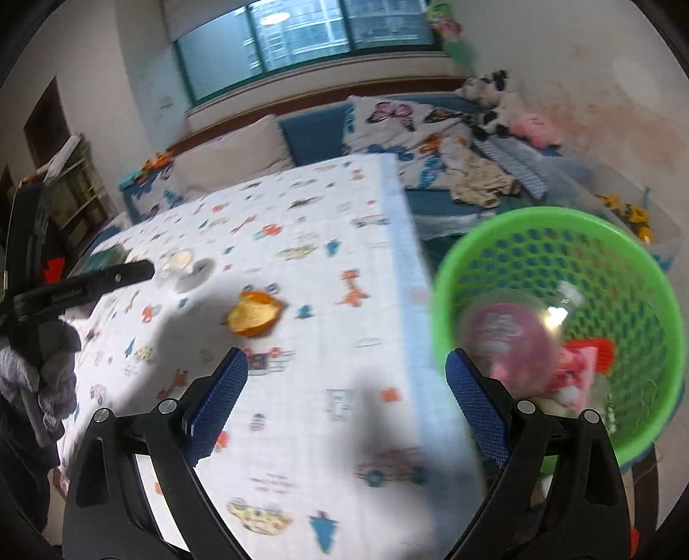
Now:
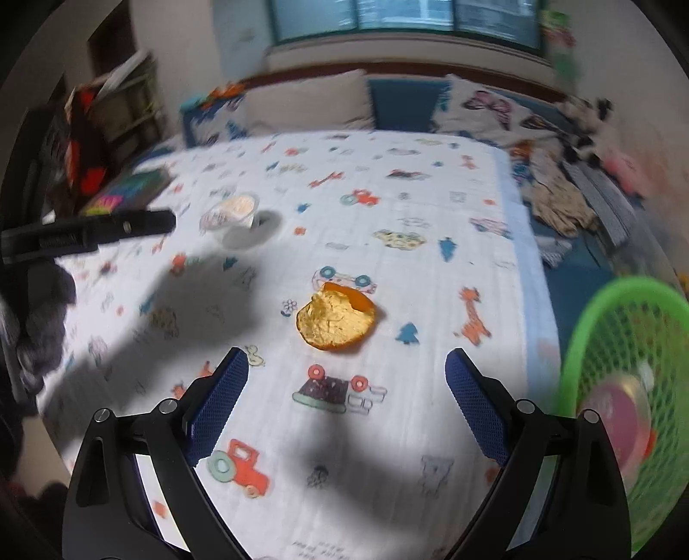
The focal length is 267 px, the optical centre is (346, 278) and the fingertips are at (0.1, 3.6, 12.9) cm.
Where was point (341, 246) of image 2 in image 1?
[256, 269]
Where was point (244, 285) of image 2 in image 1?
[195, 313]
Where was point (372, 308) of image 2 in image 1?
[276, 301]
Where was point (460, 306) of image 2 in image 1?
[342, 284]
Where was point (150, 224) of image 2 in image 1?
[135, 273]
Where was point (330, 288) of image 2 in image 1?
[245, 295]
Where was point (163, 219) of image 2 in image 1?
[145, 267]
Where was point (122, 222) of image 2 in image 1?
[114, 274]
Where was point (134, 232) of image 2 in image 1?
[123, 281]
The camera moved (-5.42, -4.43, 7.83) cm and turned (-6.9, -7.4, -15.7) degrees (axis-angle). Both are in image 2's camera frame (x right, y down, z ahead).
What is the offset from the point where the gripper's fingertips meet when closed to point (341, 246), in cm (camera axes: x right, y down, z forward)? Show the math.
Match in image 1: (256, 269)
Lens distortion: too large to triangulate
Depth ~ 24.8 cm
Right of the camera = (x - centre x) * depth / focal length = (341 - 346) * 24.8 / 267 = -0.5 cm
Down from the camera = (y - centre y) * depth / focal length = (246 - 278) * 24.8 / 267 = -3.0 cm
Offset = (right, down, depth) - fingertips = (-0.5, -3.0, 24.8) - (0.1, 3.6, 12.9) = (-0.6, -6.6, 11.9) cm
Would closing now pinch that exact spot? no
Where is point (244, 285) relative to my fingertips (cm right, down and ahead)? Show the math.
Match in image 1: (195, 313)
Lens distortion: noticeable, but triangulation still works here
Without the rotation = (195, 313) rotated by (6.9, 7.4, 15.7) degrees = (238, 245)
Disparity in y = 245 - 285 = -40 px
Pixels from centre = 245 - 278 = -33 px
Depth = (focal length * move down - pixels from centre * move ahead) / disparity = (267 * (-4.43) - (-33) * 7.83) / (-40) = (-1182.81 - (-258.39)) / (-40) = -924.42 / (-40) = 23.1 cm
Right of the camera ~ -9.3 cm
Down from the camera ~ 0.7 cm
Offset = (right, down, depth) - fingertips = (-9.3, 0.7, 23.1) - (0.1, 3.6, 12.9) = (-9.4, -2.9, 10.2) cm
Would closing now pinch that exact spot? no
